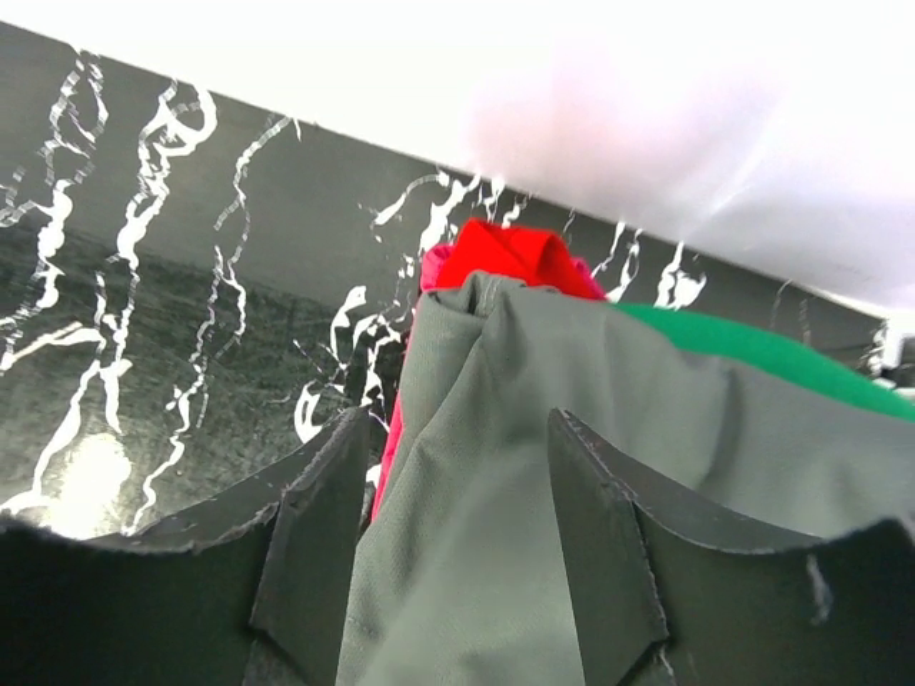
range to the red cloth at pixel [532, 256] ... 0.224 meters
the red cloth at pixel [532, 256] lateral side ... Right
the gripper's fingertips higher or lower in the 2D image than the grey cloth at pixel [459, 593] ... Higher
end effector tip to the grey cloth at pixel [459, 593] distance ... 0.072 meters
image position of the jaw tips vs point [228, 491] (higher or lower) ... Higher
